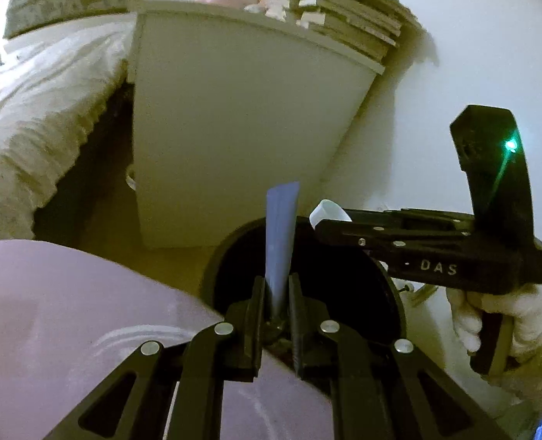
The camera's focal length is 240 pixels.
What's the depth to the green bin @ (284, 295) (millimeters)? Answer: The camera can't see the green bin from here.
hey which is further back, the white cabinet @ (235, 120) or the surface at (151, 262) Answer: The surface at (151, 262).
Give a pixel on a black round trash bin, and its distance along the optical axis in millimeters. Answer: (340, 275), 395 millimetres
